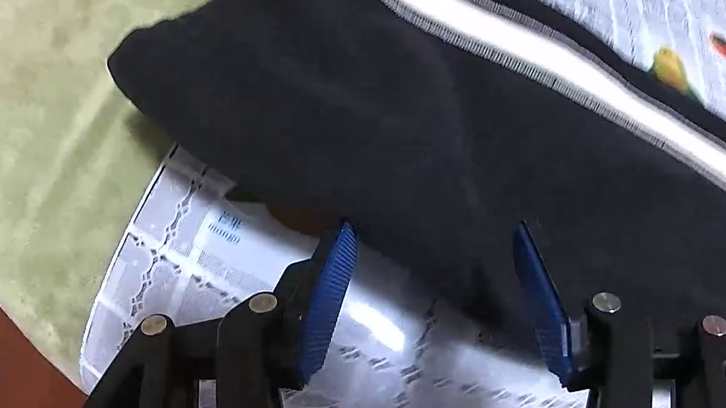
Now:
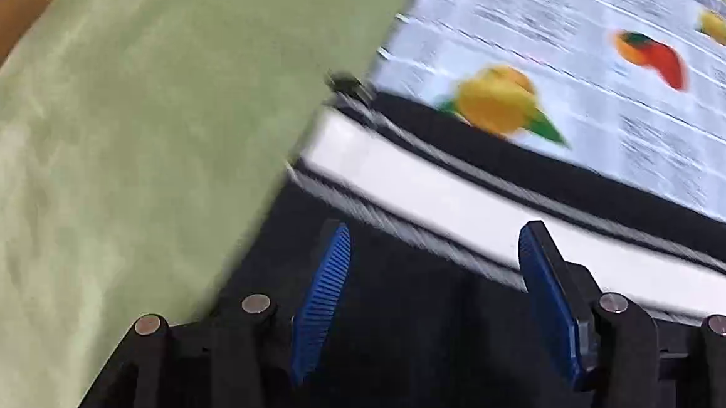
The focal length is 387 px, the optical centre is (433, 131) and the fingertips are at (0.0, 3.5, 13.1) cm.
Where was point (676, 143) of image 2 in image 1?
[591, 7]
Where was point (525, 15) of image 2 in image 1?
out of view
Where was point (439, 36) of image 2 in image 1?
out of view
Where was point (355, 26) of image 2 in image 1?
out of view
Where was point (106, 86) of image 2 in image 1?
out of view
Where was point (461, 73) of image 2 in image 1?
out of view
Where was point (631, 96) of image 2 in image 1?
out of view
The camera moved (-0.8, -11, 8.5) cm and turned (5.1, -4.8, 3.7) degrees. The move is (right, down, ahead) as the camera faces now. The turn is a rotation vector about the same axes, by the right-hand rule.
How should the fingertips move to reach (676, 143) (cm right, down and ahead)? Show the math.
In image 1: (591, 7)
Lens distortion: too large to triangulate
Estimated depth ≈ 25.0 cm
Right of the camera ≈ 18.3 cm
Down from the camera ≈ 0.9 cm
Offset = (right, down, depth) − fingertips = (18.3, 0.9, 25.0) − (0.0, 3.5, 13.1) = (18.3, -2.6, 11.9) cm
Is that point where the fingertips would close? no
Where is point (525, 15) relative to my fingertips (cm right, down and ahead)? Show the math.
In image 1: out of view, so can't triangulate
Estimated depth ≈ 29.9 cm
Right of the camera ≈ 7.5 cm
Down from the camera ≈ -9.4 cm
Offset = (right, down, depth) − fingertips = (7.5, -9.4, 29.9) − (0.0, 3.5, 13.1) = (7.5, -12.9, 16.8) cm
Is that point where the fingertips would close? no
